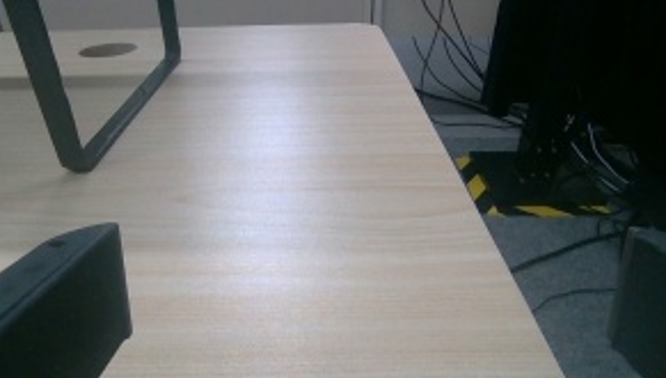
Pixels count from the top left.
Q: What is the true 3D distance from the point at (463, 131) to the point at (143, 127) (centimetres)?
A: about 140 cm
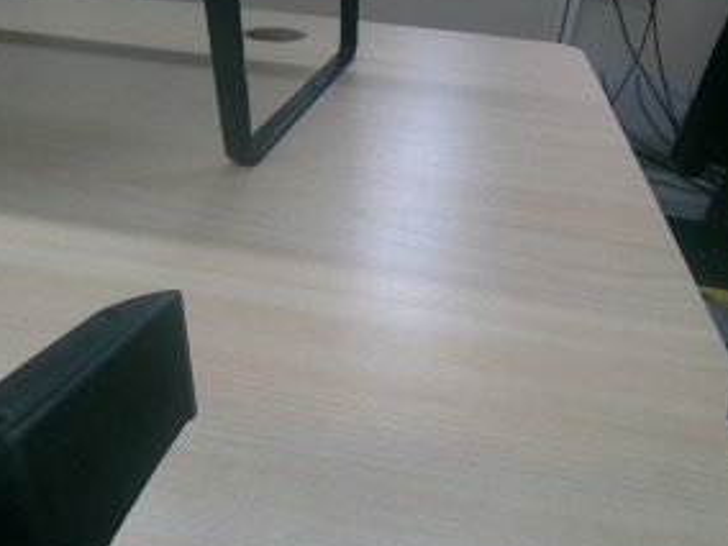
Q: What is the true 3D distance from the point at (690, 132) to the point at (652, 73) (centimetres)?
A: about 30 cm
